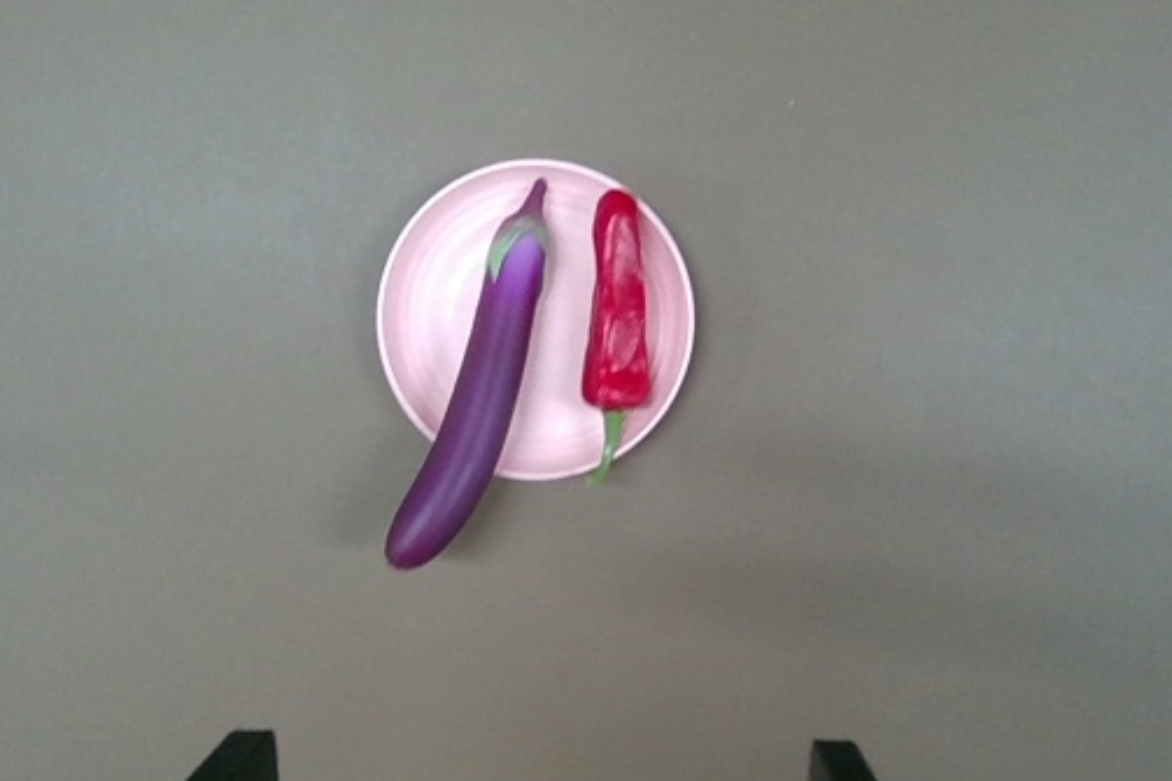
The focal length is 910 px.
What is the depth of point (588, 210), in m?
0.574
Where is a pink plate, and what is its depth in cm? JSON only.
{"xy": [436, 264], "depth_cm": 57.7}
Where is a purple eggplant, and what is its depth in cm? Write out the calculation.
Pixel: (457, 474)
Endpoints: (419, 564), (542, 220)
Size in pixels = sqrt((542 - 419)^2 + (564 - 220)^2) = 365 px
Real size: about 22.2 cm
Distance = focal length * real size / size in pixels = 910 * 22.2 / 365 = 55.3 cm
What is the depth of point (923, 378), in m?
0.600
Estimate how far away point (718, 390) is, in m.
0.599
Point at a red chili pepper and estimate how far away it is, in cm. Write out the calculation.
Pixel: (618, 369)
Endpoints: (617, 190), (617, 446)
Size in pixels = 446 - 190 = 256 px
Real size: about 15.7 cm
Distance = focal length * real size / size in pixels = 910 * 15.7 / 256 = 55.8 cm
